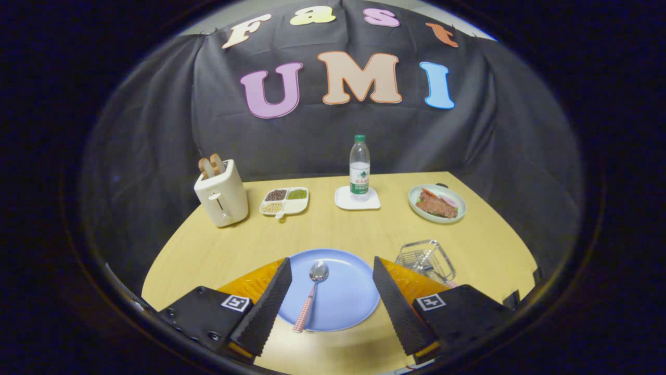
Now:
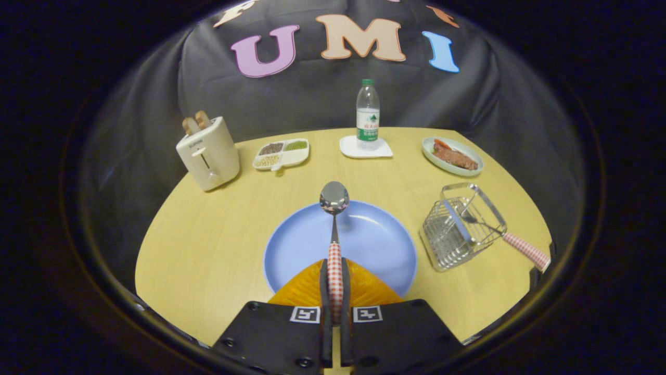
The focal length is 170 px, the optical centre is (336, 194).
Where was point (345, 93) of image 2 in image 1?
[344, 138]
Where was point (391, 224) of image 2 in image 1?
[365, 270]
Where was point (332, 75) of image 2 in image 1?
[332, 120]
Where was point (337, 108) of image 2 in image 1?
[336, 154]
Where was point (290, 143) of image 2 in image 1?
[292, 191]
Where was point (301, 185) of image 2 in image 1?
[298, 232]
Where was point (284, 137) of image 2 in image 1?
[288, 183]
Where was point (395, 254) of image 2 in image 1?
[365, 293]
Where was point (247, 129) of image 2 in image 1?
[255, 170]
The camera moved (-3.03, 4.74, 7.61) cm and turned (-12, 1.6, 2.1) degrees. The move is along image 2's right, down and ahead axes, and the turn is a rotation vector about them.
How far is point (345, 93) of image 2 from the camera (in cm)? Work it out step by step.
Same point in image 1: (344, 138)
Lens distortion: too large to triangulate
Estimated depth ≈ 53.3 cm
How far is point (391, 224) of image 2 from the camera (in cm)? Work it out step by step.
Same point in image 1: (365, 270)
Lens distortion: too large to triangulate
Estimated depth ≈ 23.7 cm
